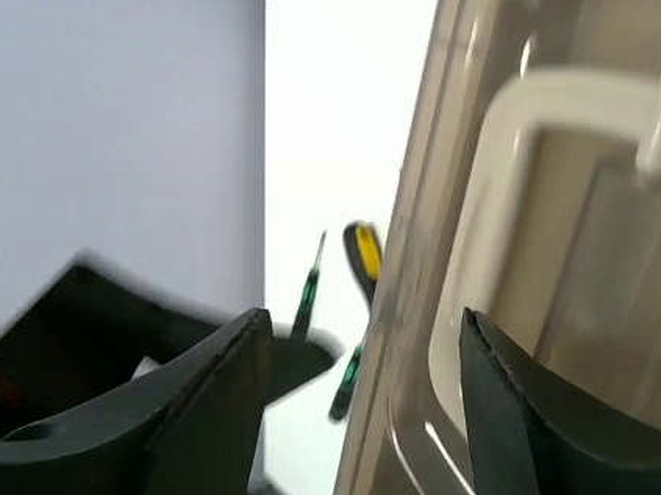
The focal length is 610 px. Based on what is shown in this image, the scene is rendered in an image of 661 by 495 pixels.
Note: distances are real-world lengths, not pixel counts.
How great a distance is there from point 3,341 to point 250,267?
2.135ft

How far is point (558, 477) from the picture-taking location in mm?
64

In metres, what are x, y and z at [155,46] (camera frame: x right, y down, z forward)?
(-0.218, -0.253, 0.794)

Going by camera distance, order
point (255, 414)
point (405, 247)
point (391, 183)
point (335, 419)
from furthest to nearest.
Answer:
point (335, 419) > point (391, 183) > point (405, 247) > point (255, 414)

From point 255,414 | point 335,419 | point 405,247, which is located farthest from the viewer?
point 335,419

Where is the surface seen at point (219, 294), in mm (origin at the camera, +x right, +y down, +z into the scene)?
(-153, 66, 872)

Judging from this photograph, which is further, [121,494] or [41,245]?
[41,245]

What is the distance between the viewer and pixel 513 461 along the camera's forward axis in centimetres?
8.7

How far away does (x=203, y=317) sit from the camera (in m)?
0.26

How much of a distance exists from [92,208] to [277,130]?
0.808ft

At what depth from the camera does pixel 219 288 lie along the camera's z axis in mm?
871

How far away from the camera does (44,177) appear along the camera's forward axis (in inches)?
29.66

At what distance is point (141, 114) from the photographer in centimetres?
79.6

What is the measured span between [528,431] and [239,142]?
0.81m

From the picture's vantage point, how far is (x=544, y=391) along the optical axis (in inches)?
3.61

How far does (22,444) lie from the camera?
72mm

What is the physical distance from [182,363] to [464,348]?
0.214ft

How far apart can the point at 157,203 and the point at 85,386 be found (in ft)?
1.95

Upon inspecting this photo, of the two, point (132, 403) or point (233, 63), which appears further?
point (233, 63)

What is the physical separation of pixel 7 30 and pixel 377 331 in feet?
2.26

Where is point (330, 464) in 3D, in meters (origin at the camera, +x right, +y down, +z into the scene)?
(0.001, 0.254, 0.714)

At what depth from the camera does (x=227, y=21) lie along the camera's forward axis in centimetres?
83.2

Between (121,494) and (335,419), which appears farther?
(335,419)
